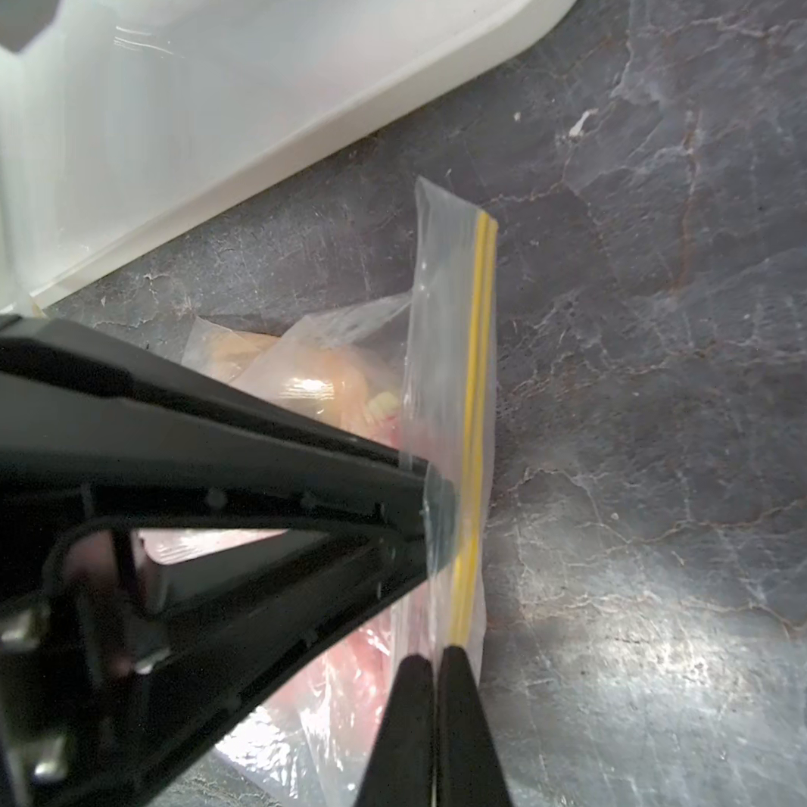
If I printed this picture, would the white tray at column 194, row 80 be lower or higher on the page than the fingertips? Higher.
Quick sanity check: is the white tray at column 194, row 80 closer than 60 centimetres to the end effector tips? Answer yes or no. Yes.
